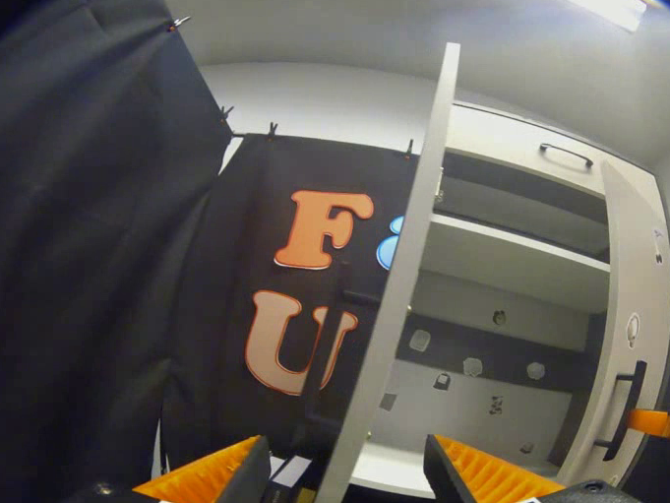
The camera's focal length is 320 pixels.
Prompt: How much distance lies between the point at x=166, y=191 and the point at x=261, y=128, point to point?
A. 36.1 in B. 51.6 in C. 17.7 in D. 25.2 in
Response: D

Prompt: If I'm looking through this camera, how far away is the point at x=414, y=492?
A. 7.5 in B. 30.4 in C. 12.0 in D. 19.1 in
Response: C

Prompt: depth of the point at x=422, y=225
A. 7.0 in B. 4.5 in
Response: A

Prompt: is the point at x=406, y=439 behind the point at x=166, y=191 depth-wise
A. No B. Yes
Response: A

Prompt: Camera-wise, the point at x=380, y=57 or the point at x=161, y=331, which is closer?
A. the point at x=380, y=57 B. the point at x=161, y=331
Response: B

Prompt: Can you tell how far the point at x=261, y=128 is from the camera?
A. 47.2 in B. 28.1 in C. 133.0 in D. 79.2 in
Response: A

